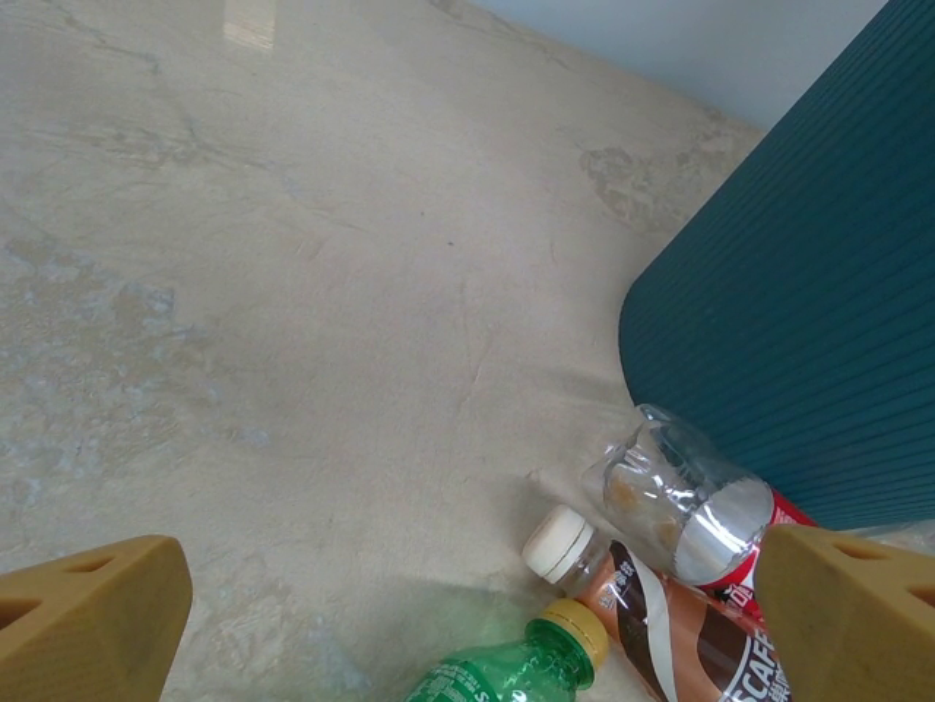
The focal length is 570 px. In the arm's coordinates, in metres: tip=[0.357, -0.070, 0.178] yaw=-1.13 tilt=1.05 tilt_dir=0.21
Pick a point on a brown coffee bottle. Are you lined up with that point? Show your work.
Brown coffee bottle: at (687, 629)
Going straight down, the gripper lands at: (312, 636)
Offset right in the picture ≈ 0.142 m
Offset up in the picture ≈ 0.003 m
Picture right, in the arm's axes = (cos(yaw), sin(yaw)) = (cos(-1.13), sin(-1.13)) = (0.427, -0.904)
Picture up, in the arm's axes = (-sin(yaw), cos(yaw)) = (0.904, 0.427)
Move = offset right * picture right + offset up * picture up = 0.142 * (0.427, -0.904) + 0.003 * (0.904, 0.427) = (0.063, -0.127) m
New position = tip + move = (0.357, -0.070) + (0.063, -0.127) = (0.420, -0.197) m
Distance to move = sqrt(0.063^2 + (-0.127)^2) = 0.142 m
Lined up (within 0.02 m)? 0.142 >= 0.02, so no
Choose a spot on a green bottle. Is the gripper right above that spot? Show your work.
Green bottle: at (512, 673)
Going straight down, the gripper lands at: (312, 636)
Offset right in the picture ≈ 0.065 m
Offset up in the picture ≈ -0.013 m
Picture right, in the arm's axes = (cos(yaw), sin(yaw)) = (cos(-1.13), sin(-1.13)) = (0.427, -0.904)
Picture up, in the arm's axes = (-sin(yaw), cos(yaw)) = (0.904, 0.427)
Move = offset right * picture right + offset up * picture up = 0.065 * (0.427, -0.904) + (-0.013) * (0.904, 0.427) = (0.016, -0.064) m
New position = tip + move = (0.357, -0.070) + (0.016, -0.064) = (0.373, -0.134) m
Distance to move = sqrt(0.016^2 + (-0.064)^2) = 0.066 m
Lined up (within 0.02 m)? 0.066 >= 0.02, so no
